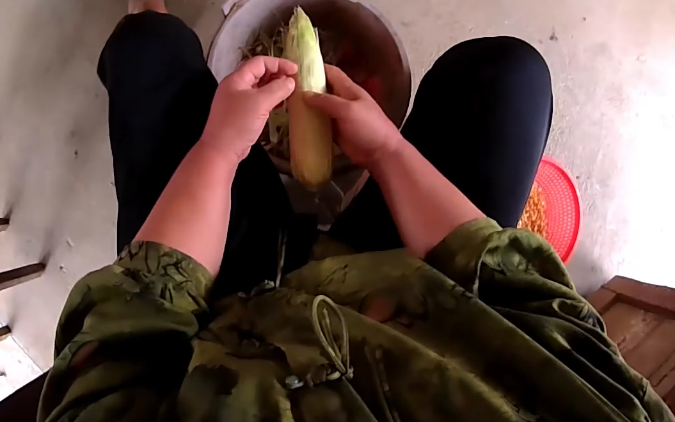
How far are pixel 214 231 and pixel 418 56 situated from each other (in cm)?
72.8

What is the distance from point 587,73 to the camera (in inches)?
39.47

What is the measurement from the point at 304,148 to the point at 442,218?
0.186 m

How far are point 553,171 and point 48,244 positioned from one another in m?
1.305

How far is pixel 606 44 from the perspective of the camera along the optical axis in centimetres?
103.0

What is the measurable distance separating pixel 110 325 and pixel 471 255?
1.052 ft

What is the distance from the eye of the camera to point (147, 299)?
0.324 meters

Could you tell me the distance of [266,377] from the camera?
23.5 centimetres

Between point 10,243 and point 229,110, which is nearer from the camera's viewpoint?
point 229,110

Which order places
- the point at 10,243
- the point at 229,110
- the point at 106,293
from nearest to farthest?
the point at 106,293, the point at 229,110, the point at 10,243

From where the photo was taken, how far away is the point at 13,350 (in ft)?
2.681

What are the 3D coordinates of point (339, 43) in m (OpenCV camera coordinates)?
(0.007, -0.309, 0.686)

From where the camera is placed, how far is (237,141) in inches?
15.96

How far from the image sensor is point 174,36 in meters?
0.439

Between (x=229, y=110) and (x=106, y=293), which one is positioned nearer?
(x=106, y=293)

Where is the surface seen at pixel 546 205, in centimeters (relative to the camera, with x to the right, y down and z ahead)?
(55.0, 0.5, 93.9)

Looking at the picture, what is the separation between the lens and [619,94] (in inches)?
41.25

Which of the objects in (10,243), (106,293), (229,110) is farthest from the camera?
(10,243)

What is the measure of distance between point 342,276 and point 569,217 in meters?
0.799

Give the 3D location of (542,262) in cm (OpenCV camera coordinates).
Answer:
(21.6, 6.2, 37.7)

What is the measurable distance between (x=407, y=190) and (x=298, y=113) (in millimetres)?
162

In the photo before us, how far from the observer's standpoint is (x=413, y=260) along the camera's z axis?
35.3cm
